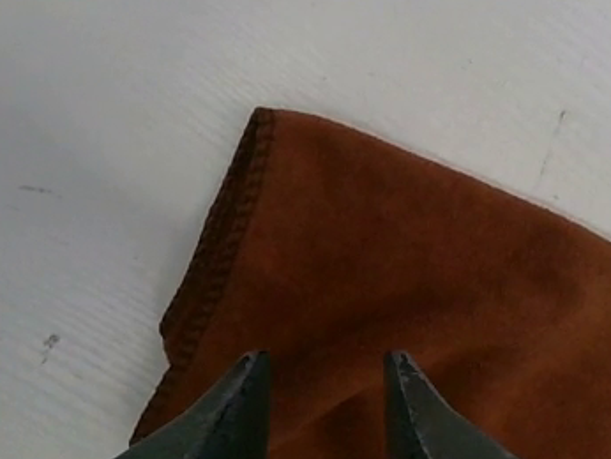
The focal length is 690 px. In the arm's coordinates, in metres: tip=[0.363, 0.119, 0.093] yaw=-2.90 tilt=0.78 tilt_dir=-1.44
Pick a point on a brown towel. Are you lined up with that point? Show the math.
Brown towel: pixel (348, 249)
Spot straight below the gripper: (311, 305)
Error right in the image ≈ 0.013 m
Error up in the image ≈ 0.018 m
Image right, in the arm's axes = (cos(yaw), sin(yaw)) = (cos(-2.90), sin(-2.90)) = (-0.971, -0.239)
Image up, in the arm's axes = (-sin(yaw), cos(yaw)) = (0.239, -0.971)
Move = error right × image right + error up × image up = 0.013 × (-0.971, -0.239) + 0.018 × (0.239, -0.971) = (-0.008, -0.021) m
Goal = tip + move = (0.363, 0.119) + (-0.008, -0.021) = (0.355, 0.098) m
Distance to move = √((-0.008)² + (-0.021)²) = 0.022 m
Lined up (within 0.02 m)? 0.022 ≥ 0.02, so no
